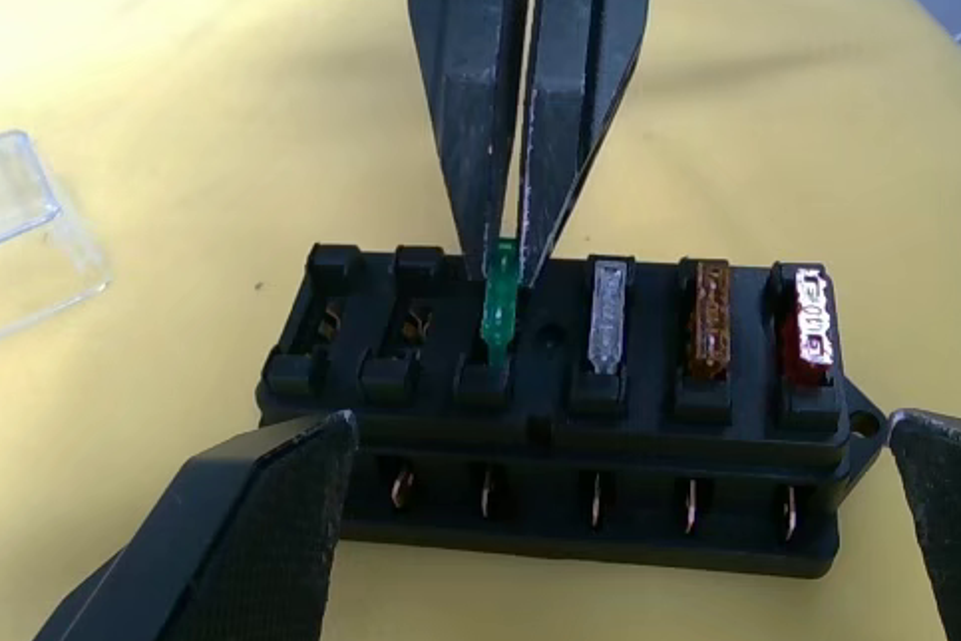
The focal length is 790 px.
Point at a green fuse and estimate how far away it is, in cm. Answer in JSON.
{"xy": [502, 307], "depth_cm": 12.5}
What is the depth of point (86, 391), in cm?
16.1
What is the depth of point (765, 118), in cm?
20.5
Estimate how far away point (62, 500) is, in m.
0.146
